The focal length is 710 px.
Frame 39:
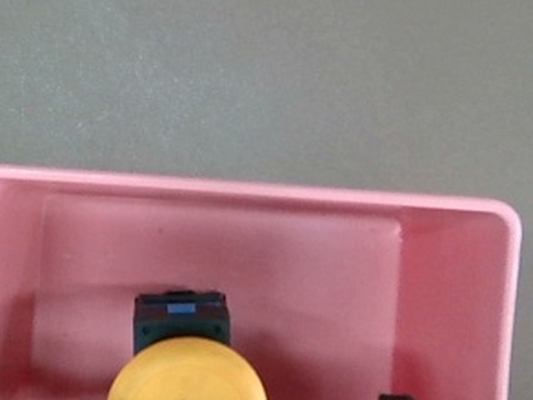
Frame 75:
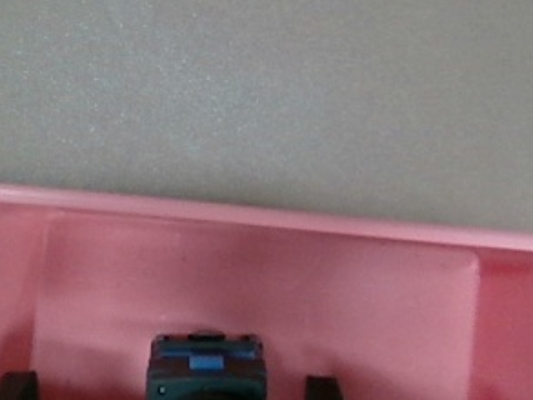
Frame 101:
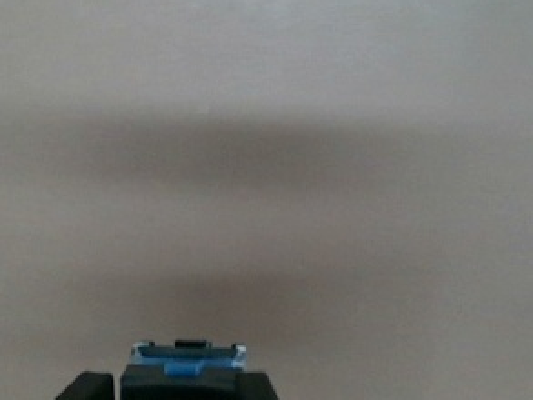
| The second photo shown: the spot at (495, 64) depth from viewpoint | 0.21 metres |
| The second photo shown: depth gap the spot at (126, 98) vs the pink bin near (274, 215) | 0.06 metres |
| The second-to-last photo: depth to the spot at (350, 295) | 0.21 metres |
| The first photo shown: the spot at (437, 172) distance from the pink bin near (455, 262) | 0.05 metres |
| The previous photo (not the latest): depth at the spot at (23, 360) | 0.19 metres |
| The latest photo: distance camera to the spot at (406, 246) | 0.32 metres |
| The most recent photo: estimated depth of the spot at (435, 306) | 0.33 metres |
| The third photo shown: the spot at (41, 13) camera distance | 0.30 metres |
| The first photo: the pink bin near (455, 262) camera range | 0.22 metres |
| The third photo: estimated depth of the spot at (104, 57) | 0.31 metres |
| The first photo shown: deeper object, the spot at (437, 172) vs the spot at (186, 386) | The spot at (437, 172) |
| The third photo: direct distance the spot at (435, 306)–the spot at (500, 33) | 0.12 metres |
